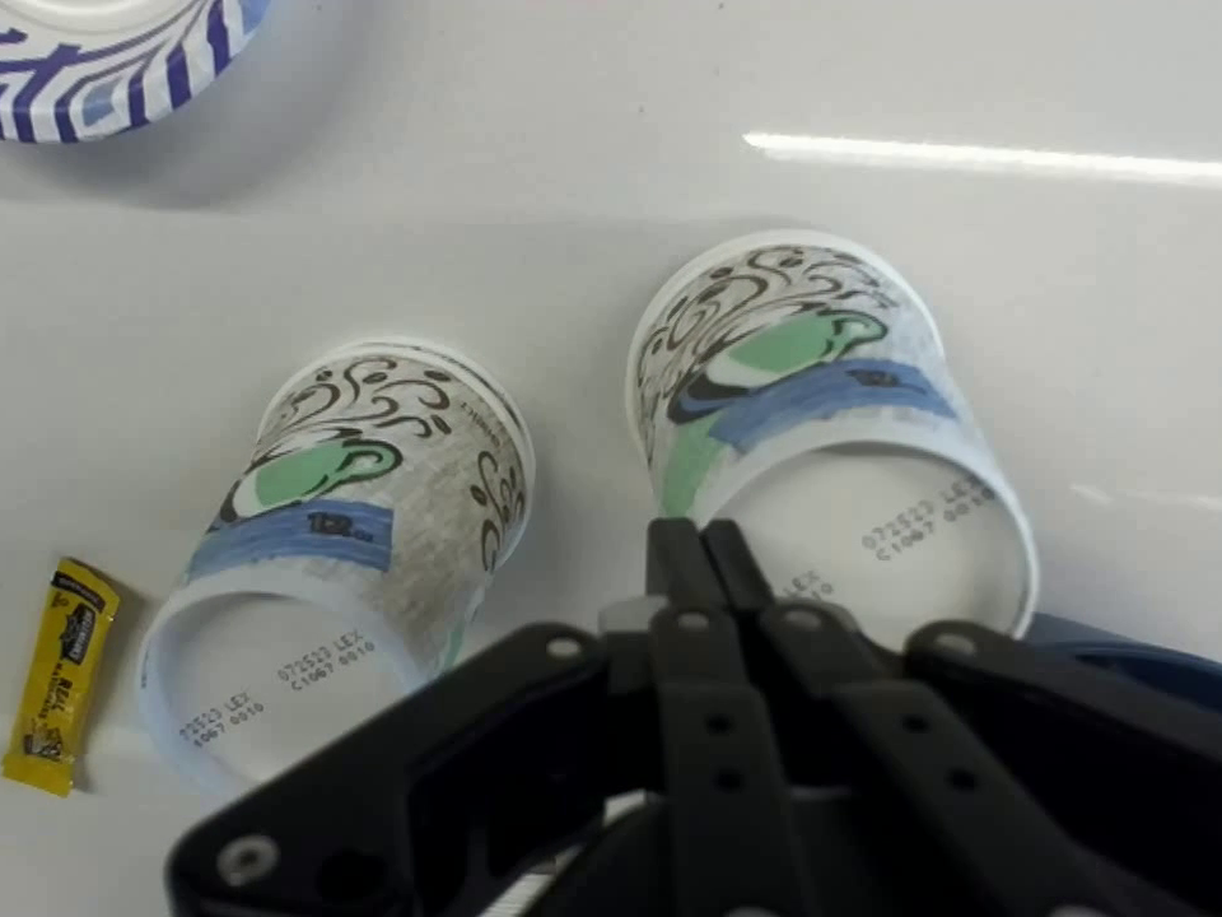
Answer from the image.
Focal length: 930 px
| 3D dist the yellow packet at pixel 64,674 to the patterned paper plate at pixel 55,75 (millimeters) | 216 |
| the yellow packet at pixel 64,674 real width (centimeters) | 3 |
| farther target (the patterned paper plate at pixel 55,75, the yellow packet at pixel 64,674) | yellow packet |
